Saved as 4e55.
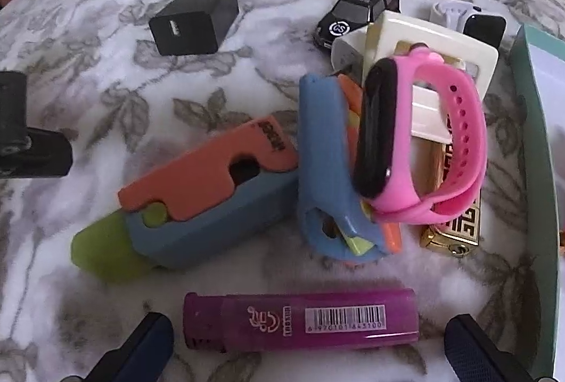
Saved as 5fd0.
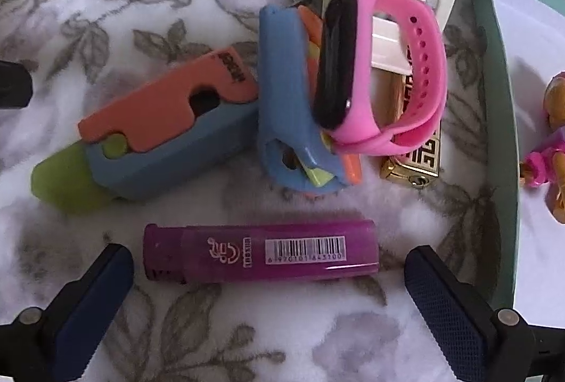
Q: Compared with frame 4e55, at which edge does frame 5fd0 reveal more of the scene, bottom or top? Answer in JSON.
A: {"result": "bottom"}
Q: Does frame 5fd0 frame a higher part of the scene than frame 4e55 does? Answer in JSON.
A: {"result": "no"}
